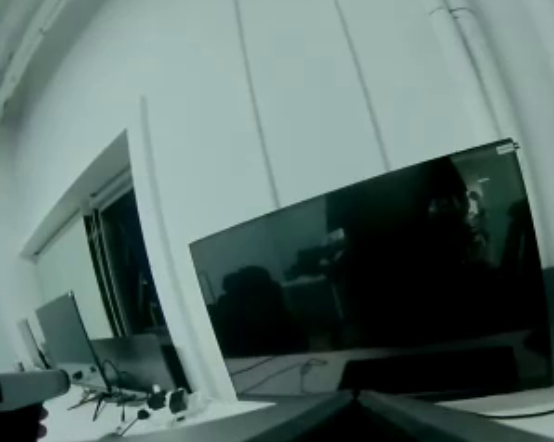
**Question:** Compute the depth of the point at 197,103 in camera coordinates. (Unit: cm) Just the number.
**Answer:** 93.6

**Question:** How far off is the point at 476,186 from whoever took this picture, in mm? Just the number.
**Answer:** 308

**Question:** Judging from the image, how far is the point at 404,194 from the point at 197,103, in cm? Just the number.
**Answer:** 79.8

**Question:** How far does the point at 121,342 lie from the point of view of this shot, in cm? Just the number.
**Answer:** 107.2

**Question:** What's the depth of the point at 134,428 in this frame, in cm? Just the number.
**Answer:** 74.7

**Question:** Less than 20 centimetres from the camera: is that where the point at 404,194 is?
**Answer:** Nope

